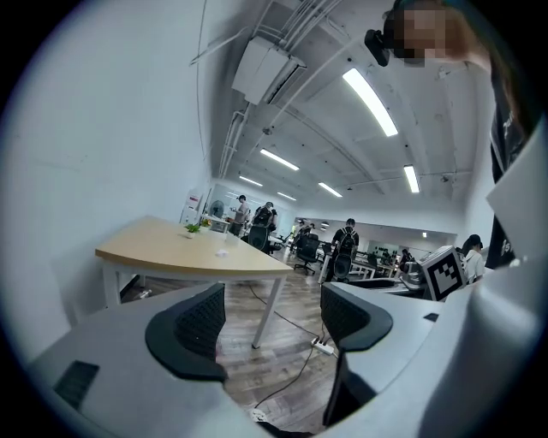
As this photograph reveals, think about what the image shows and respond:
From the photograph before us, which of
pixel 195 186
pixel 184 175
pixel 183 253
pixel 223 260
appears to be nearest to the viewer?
pixel 183 253

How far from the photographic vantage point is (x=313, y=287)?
266.5 centimetres

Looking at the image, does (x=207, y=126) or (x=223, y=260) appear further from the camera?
(x=207, y=126)

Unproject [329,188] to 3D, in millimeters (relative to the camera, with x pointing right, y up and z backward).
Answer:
(1987, 1127, -4490)

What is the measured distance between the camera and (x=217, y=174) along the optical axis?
17.466ft

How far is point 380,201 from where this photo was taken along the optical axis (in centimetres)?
446.2

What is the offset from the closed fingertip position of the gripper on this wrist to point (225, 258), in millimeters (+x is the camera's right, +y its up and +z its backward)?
(-289, -172, -583)

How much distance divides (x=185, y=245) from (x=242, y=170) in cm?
569.6

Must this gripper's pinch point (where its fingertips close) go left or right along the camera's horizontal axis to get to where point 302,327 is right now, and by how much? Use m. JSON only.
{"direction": "right", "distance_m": 0.321}

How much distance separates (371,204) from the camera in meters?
4.710

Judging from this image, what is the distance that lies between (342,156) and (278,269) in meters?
4.249

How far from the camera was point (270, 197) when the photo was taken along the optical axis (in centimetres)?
559.0

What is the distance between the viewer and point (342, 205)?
5.437m

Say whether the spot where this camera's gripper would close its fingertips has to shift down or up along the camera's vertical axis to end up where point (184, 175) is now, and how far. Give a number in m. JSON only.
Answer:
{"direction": "up", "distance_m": 0.826}

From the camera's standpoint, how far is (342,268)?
2.391 m

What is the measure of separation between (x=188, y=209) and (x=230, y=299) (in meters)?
2.192

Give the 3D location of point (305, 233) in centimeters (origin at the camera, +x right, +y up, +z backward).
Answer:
(103.0, -50.6, -434.2)

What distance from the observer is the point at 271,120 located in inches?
119.77

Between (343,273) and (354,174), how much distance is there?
145.13 inches

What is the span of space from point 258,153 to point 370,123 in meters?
4.052

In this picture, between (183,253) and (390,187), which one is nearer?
(183,253)

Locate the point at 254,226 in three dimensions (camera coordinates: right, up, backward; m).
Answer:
(-0.382, -0.133, -2.406)

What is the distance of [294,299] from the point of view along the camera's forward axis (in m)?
1.921

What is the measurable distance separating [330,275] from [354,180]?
155.45 inches

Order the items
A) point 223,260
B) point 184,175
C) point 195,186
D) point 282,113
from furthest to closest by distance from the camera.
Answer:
1. point 195,186
2. point 282,113
3. point 184,175
4. point 223,260

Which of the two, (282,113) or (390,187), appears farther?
(390,187)

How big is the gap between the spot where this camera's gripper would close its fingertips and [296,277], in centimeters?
331.0
